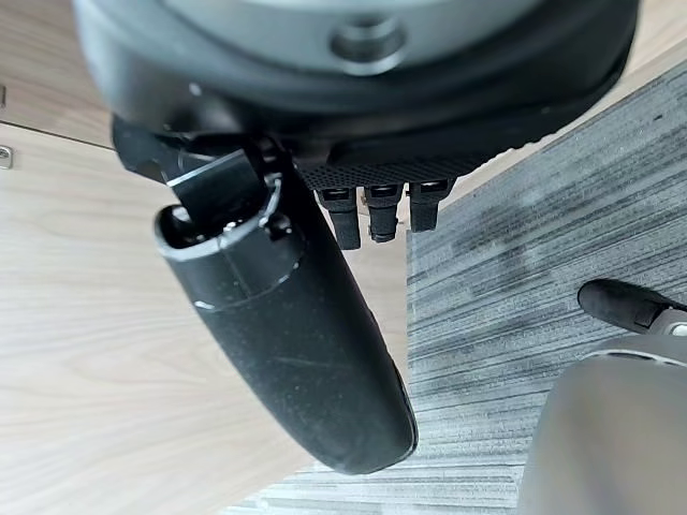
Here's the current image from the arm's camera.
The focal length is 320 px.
Give me the depth of the point at (164, 329). Give it in mm. Roughly is fine. Use a full sentence. -> Looking through the camera, the point at (164, 329) is about 354 millimeters away.
Estimate the distance from the camera to the point at (398, 388). Give it in mm. Roughly is fine. Use a full sentence. -> The point at (398, 388) appears at a camera distance of 81 millimeters.
What's the front-to-back distance from the point at (67, 252) to the point at (154, 262), relative to the camera? Give it in mm. Roughly is fine. Use a full sentence. -> Subtracting the depth of the point at (67, 252) from that of the point at (154, 262) gives 46 millimeters.
How far into the scene is the point at (180, 378), counting from the camera? Give it in mm. Roughly is fine. Use a full sentence. -> The camera depth at the point at (180, 378) is 359 millimeters.
